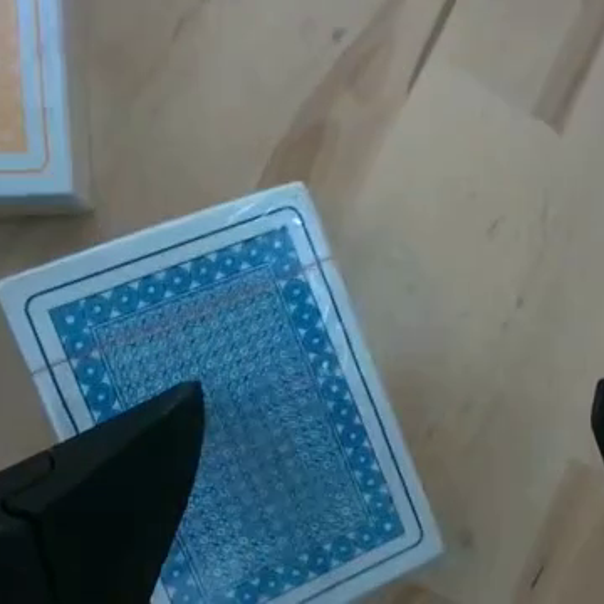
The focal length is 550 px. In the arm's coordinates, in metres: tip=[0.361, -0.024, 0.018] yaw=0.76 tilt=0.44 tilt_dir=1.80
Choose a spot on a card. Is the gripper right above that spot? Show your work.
Card: pixel (205, 301)
Going straight down, the gripper lands at: (388, 395)
Gap right in the image ≈ -0.039 m
Gap up in the image ≈ 0.021 m
Image right, in the arm's axes = (cos(yaw), sin(yaw)) = (cos(0.76), sin(0.76)) = (0.725, 0.689)
Image up, in the arm's axes = (-sin(yaw), cos(yaw)) = (-0.689, 0.725)
Move = gap right × image right + gap up × image up = -0.039 × (0.725, 0.689) + 0.021 × (-0.689, 0.725) = (-0.043, -0.012) m
Target = tip + move = (0.361, -0.024) + (-0.043, -0.012) = (0.318, -0.036) m
Length of the move = √((-0.043)² + (-0.012)²) = 0.045 m
Lined up (within 0.02 m)? 0.045 ≥ 0.02, so no
